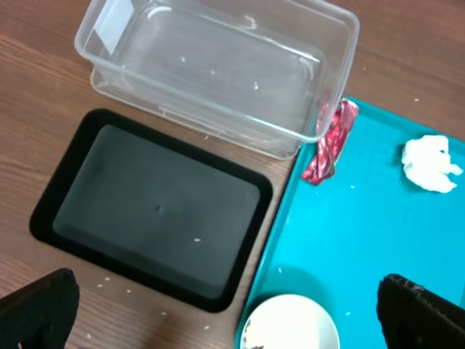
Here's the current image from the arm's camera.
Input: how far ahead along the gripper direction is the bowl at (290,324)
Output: Approx. 20.9 cm.
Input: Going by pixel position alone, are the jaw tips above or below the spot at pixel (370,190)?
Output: Below.
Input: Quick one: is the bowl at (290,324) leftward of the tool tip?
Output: no
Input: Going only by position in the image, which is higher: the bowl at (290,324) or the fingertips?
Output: The fingertips.
